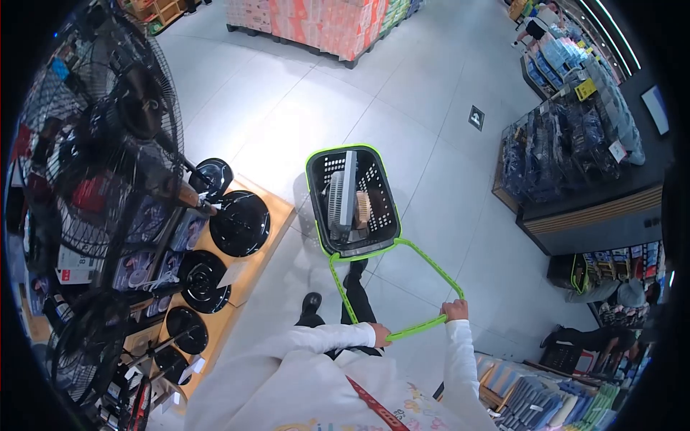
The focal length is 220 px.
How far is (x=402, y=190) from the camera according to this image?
144.8cm

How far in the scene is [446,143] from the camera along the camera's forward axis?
158.6 centimetres

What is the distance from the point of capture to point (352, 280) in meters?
1.248

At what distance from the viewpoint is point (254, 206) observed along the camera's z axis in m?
1.188

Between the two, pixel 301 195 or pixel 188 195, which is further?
pixel 301 195

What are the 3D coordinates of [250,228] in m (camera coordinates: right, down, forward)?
(-0.512, 0.074, 1.165)

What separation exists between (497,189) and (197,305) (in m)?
2.438

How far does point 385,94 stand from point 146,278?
2027 millimetres

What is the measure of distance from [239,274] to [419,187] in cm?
125.6

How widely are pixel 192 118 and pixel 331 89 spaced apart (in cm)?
113.8

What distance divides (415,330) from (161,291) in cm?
92.4

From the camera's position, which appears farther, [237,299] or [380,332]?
[237,299]

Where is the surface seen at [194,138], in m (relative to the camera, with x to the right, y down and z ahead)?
(-1.104, -0.573, 1.314)

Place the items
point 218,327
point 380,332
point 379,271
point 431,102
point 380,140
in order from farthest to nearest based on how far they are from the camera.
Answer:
point 431,102 > point 380,140 > point 379,271 > point 218,327 > point 380,332

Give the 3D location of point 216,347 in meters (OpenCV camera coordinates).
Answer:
(-0.714, 0.752, 0.935)

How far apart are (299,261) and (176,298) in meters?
0.817

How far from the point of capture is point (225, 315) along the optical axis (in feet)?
3.305

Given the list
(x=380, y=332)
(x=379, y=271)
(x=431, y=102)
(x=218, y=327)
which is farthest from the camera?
(x=431, y=102)

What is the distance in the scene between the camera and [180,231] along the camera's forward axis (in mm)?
877

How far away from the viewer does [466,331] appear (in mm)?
474

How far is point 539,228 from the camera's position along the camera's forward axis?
4.610 ft

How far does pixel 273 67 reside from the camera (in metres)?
1.499

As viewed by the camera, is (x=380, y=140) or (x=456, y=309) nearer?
(x=456, y=309)
